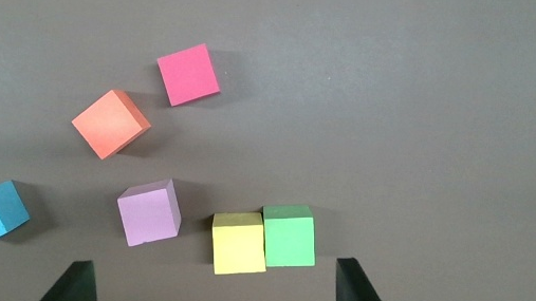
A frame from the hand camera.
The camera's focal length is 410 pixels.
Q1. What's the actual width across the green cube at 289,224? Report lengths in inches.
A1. The green cube at 289,224: about 2.2 in.

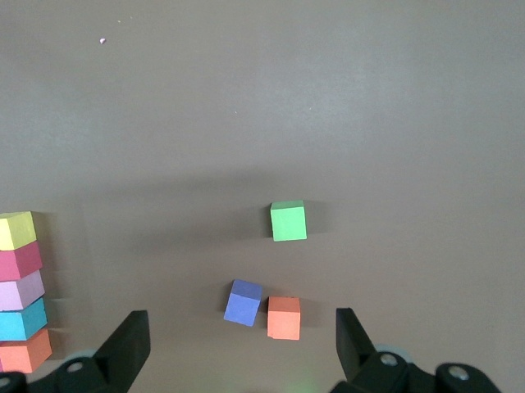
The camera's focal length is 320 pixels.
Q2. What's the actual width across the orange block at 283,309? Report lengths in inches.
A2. The orange block at 283,309: about 2.4 in.

